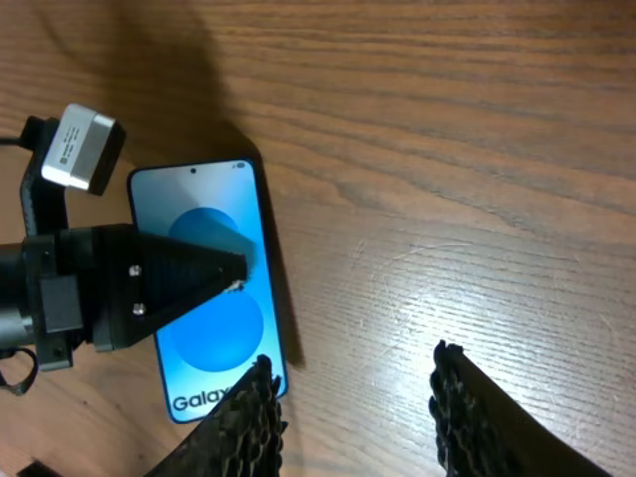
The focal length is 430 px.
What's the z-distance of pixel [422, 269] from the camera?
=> approximately 23.7 centimetres
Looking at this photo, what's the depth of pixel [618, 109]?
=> approximately 17.5 centimetres
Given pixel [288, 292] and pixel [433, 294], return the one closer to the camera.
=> pixel [433, 294]
